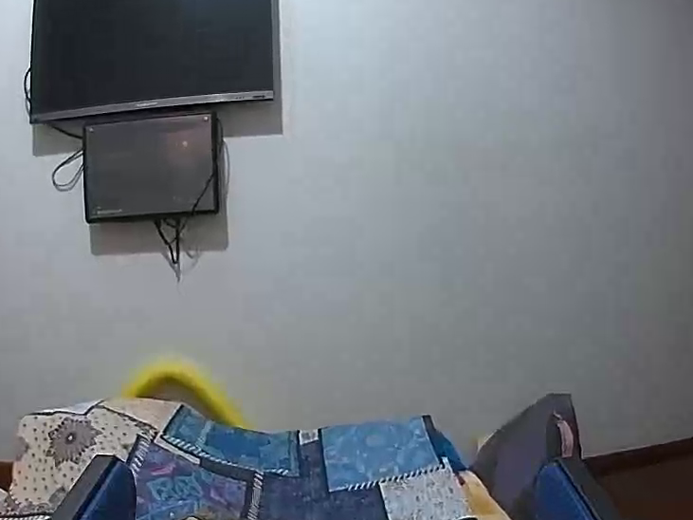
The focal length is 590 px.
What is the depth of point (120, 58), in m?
1.46
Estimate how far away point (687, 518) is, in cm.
154.2
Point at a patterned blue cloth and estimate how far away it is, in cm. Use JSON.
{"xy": [361, 454], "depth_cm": 98.9}
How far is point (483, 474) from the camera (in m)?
1.64
